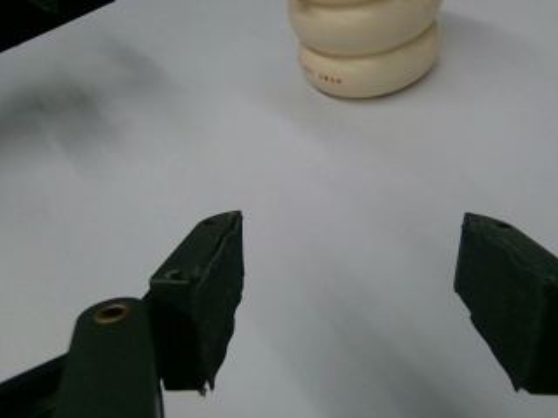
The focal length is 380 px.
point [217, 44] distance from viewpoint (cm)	38
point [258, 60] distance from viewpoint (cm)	34
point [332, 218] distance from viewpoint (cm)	21
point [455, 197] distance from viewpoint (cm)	19
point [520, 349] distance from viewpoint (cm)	7
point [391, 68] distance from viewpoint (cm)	24
